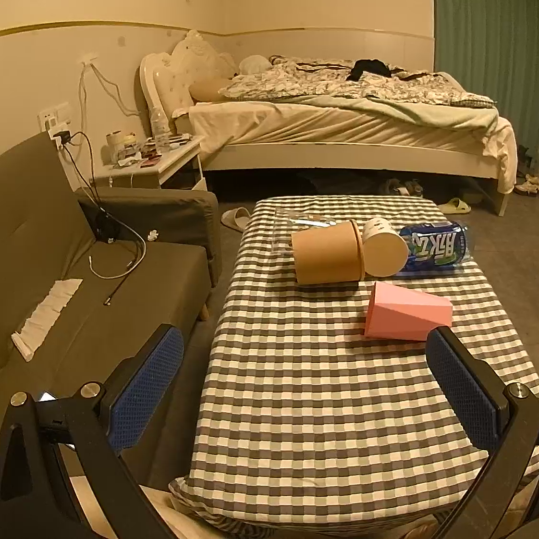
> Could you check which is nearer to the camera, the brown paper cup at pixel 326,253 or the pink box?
the pink box
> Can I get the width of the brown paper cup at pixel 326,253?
approximately 0.086 m
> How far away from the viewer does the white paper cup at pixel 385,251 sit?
approximately 0.405 m
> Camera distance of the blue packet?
approximately 0.401 m
